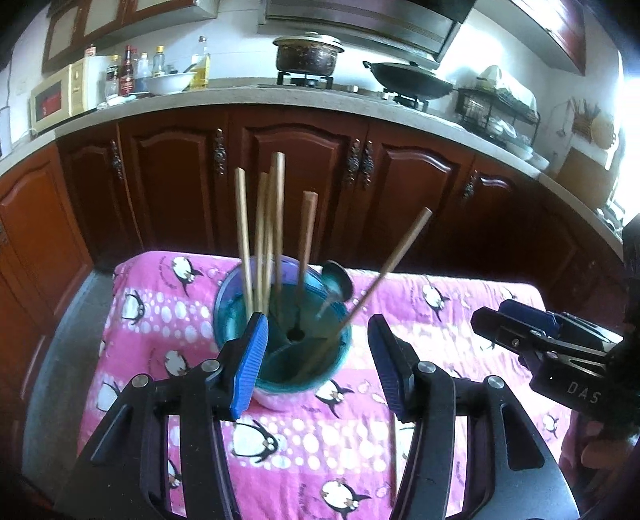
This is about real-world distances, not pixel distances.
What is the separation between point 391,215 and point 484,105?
853mm

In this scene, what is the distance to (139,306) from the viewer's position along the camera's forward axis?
0.935ft

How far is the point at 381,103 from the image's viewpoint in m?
0.552

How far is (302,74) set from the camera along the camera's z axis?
2.195ft

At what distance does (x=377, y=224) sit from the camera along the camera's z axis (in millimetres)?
829

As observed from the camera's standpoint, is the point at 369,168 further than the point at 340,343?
Yes

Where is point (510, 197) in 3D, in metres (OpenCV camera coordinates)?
(0.793, -0.263, 0.751)

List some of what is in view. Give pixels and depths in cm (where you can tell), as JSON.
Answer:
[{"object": "white bowl", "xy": [168, 82], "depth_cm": 49.2}, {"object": "dark metal spoon", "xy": [336, 280], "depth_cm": 21.0}, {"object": "cream microwave", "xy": [56, 98]}, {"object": "pink cloth", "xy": [365, 451], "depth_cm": 21.1}, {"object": "grey stone counter", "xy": [224, 99], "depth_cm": 51.4}, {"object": "round teal plastic utensil cup", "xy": [280, 352], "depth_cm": 20.2}]

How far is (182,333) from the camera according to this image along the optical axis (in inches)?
11.12

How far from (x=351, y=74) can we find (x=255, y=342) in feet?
4.052

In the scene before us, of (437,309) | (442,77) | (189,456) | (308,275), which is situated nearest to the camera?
(189,456)

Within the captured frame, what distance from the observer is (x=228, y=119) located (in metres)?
0.566

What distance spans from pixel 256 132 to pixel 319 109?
185 mm

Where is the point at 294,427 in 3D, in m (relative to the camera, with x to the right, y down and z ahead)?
(-0.025, 0.184, 0.228)

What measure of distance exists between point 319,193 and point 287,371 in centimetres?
62.9

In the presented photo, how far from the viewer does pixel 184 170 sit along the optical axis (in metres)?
0.651

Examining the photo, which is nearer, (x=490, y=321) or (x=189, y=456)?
(x=189, y=456)

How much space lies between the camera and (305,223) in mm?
212
